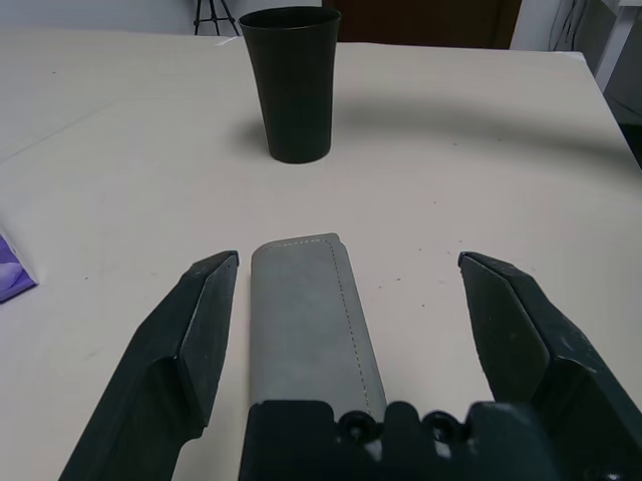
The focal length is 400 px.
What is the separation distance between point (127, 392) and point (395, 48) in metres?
0.69

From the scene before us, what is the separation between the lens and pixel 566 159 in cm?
35.0

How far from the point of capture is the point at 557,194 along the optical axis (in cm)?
30.9

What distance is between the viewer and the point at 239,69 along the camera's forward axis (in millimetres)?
593

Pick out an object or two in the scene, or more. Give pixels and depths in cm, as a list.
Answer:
- black cup (294,81): 30.9 cm
- case (312,317): 19.5 cm

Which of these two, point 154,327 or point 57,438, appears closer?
point 154,327

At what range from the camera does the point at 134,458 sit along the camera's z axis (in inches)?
2.61

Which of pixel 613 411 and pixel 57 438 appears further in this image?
pixel 57 438

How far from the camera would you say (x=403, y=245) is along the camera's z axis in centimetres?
27.2

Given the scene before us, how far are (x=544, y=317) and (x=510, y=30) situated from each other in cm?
214.6

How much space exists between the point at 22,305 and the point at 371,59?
549 millimetres

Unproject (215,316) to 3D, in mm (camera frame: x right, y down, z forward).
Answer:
(-27, 19, 100)

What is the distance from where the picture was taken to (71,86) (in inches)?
22.27

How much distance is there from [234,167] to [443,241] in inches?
7.92

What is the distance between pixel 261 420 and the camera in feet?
0.20

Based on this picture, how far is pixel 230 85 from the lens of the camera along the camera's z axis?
53.9 cm

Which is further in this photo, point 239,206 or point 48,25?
point 48,25

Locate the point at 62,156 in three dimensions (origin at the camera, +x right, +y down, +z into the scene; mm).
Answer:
(-263, -87, 397)
